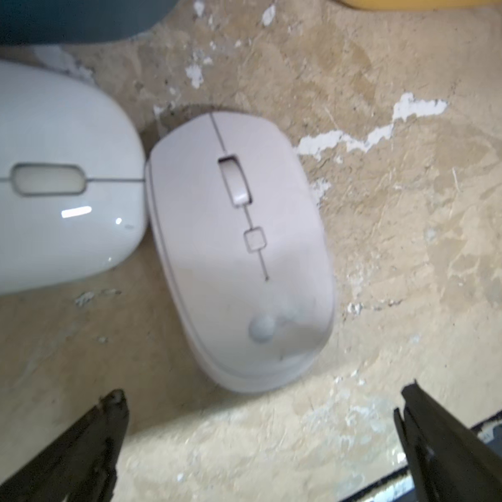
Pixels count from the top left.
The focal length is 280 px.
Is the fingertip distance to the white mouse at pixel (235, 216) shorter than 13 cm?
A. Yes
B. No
A. Yes
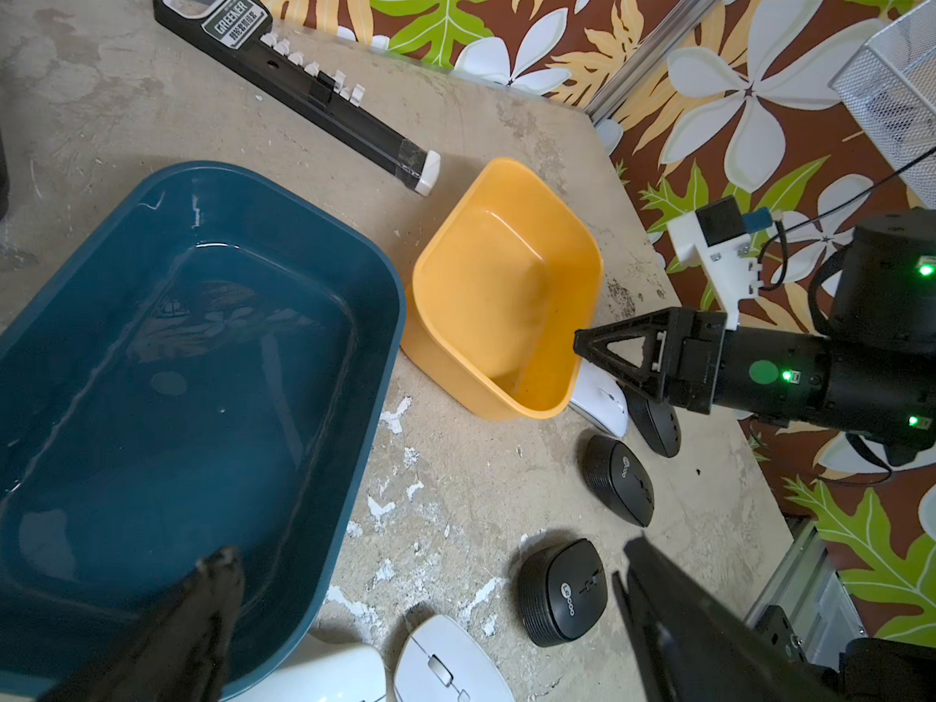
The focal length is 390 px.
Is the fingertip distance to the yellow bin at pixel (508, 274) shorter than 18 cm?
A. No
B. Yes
A. No
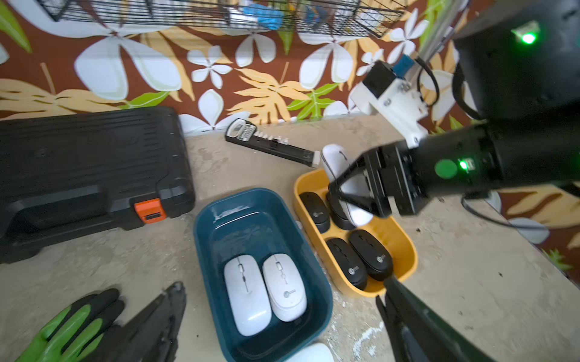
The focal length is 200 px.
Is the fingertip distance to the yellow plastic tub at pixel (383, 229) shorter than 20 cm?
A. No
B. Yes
A. No
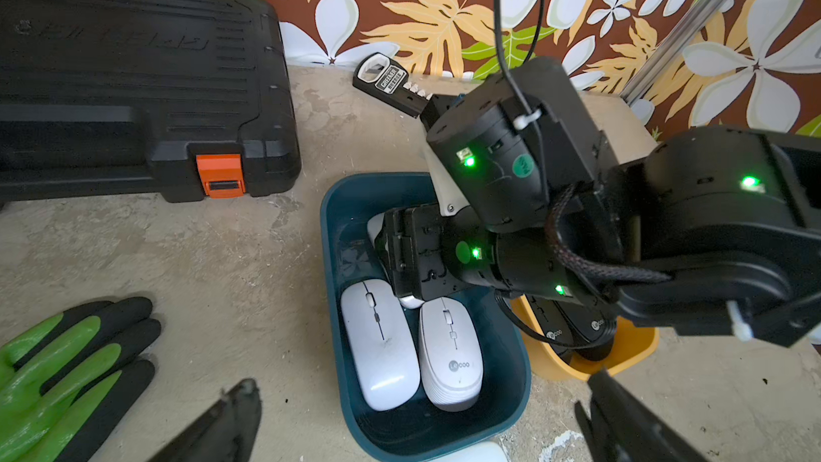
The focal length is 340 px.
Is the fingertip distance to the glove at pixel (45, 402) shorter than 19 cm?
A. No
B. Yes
A. No
